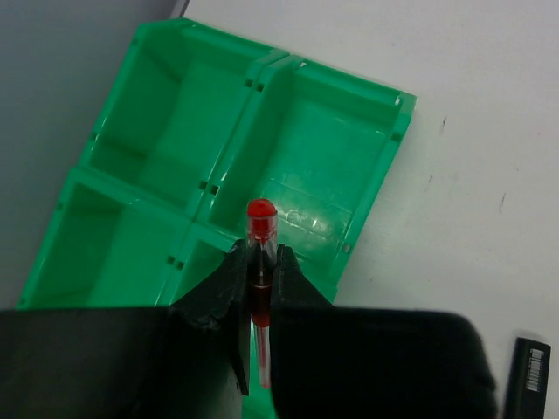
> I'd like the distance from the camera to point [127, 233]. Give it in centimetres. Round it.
36
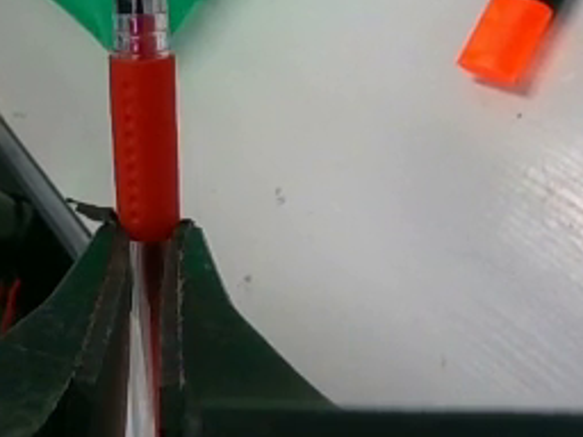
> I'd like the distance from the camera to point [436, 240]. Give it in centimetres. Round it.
36
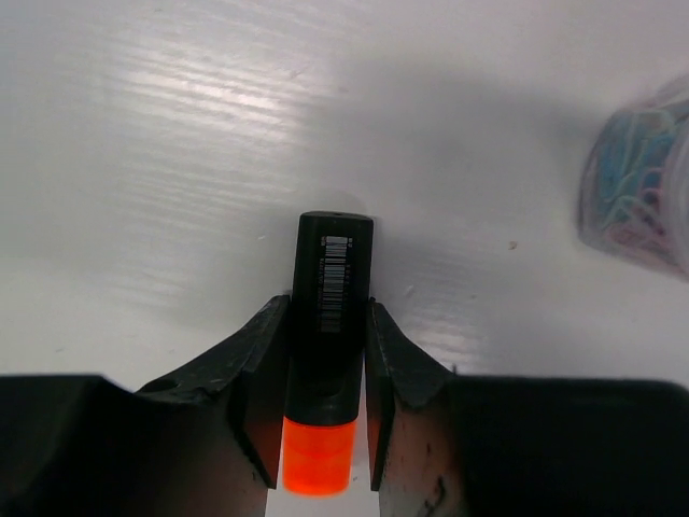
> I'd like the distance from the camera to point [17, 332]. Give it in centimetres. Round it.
16
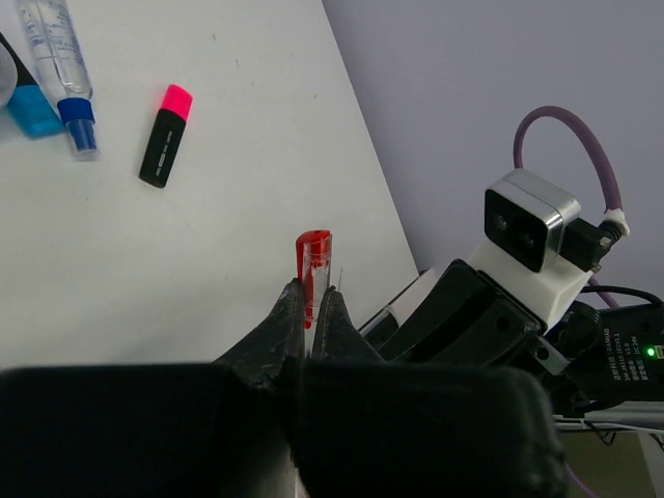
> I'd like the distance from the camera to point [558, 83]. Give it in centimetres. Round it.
58
